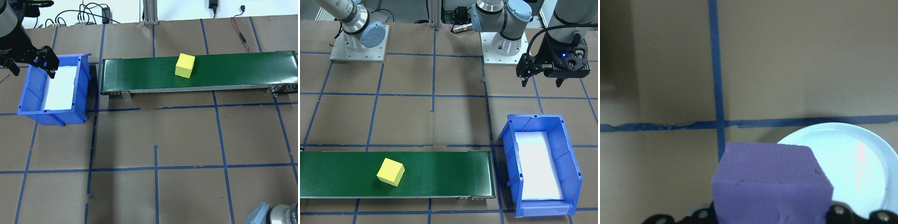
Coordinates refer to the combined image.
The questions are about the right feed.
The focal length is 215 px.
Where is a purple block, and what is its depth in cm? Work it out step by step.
Position in the image: (771, 179)
Endpoints: (711, 183), (830, 183)
Apparent size = 830 - 711 = 119 px
Actual size: about 6.1 cm
Distance = focal length * actual size / apparent size = 215 * 6.1 / 119 = 11.0 cm
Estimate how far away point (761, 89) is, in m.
0.26
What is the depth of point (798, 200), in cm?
11.3
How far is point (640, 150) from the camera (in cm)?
27.5
